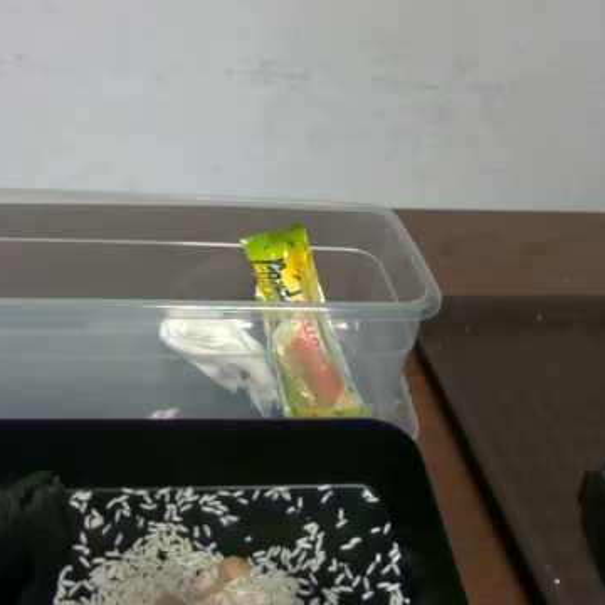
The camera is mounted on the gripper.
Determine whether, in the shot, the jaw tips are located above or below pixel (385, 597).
above
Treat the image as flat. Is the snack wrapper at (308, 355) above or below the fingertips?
above
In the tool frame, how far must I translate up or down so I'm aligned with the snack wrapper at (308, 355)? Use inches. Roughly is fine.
3 inches down
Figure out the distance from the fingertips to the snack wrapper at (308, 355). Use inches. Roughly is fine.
approx 7 inches
